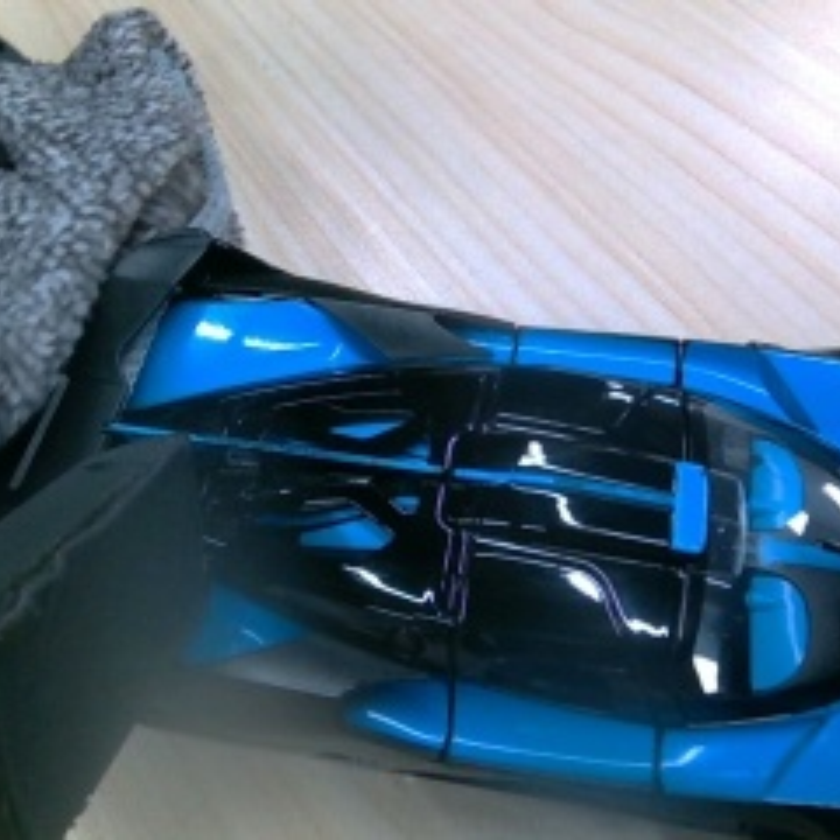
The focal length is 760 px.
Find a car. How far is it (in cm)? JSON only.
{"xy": [565, 533], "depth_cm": 9.0}
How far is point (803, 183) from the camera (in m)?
0.162
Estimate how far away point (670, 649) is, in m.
0.088
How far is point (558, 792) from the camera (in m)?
0.092
